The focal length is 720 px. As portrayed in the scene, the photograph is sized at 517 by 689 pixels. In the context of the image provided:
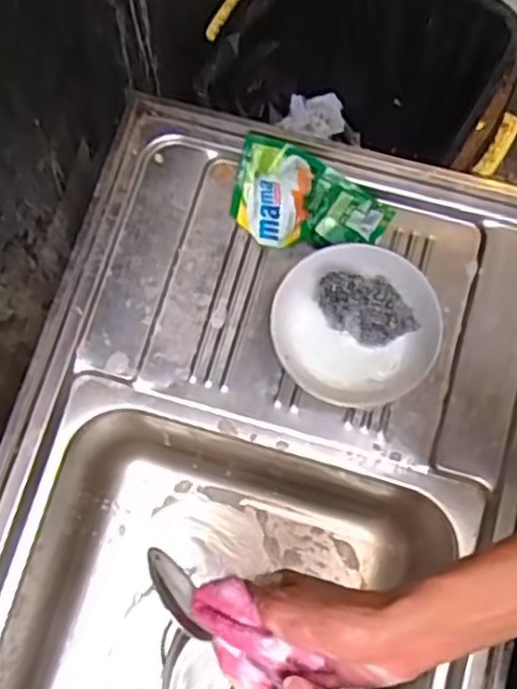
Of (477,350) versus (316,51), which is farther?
(316,51)

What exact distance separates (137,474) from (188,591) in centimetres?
36.5

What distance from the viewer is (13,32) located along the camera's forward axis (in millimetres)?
578

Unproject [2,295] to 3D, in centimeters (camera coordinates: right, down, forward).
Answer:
(-24.4, -4.6, 68.2)

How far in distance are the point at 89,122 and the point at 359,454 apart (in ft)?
1.45

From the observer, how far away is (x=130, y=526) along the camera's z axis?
80.6 cm

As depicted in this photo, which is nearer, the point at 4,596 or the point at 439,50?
the point at 4,596

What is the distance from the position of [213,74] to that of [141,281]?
39.8cm

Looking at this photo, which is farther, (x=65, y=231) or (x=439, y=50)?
(x=439, y=50)

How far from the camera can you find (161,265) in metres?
0.72

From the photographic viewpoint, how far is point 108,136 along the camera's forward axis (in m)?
0.83

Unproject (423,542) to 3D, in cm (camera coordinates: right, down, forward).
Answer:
(17.7, 21.3, 77.4)

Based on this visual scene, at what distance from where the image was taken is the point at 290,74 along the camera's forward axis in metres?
1.24

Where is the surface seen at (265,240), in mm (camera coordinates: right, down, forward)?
(7, -102, 728)

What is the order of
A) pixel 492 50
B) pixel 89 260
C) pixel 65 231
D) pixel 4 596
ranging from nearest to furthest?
pixel 4 596
pixel 89 260
pixel 65 231
pixel 492 50

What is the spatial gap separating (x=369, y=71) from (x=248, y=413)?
756 mm

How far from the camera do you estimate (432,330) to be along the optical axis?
2.156ft

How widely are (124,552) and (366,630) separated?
46.8 cm

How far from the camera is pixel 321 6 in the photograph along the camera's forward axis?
1.12 meters

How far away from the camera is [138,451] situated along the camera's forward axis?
79.7cm

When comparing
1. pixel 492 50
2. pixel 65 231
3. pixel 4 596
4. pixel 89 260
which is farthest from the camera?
pixel 492 50

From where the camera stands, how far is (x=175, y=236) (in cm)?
72.3

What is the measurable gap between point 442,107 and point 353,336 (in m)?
0.70
